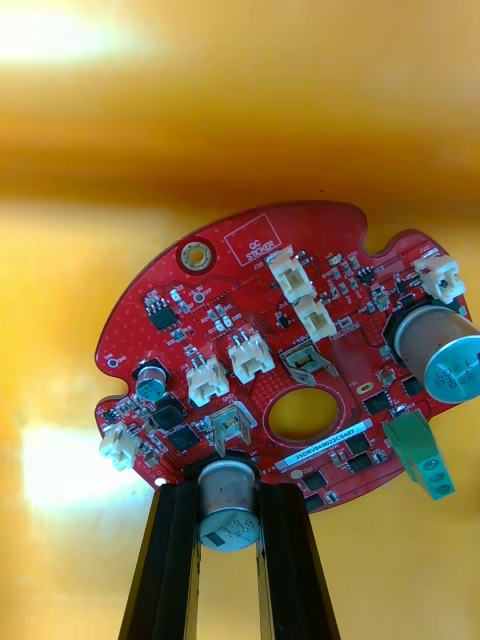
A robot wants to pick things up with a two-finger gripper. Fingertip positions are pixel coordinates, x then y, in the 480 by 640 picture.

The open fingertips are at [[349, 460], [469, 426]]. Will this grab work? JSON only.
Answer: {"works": true}

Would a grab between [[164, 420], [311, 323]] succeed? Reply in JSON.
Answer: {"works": false, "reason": "blocked"}

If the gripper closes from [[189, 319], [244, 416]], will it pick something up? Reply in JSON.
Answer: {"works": true}

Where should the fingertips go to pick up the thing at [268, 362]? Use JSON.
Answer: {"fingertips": [[194, 327], [251, 405]]}

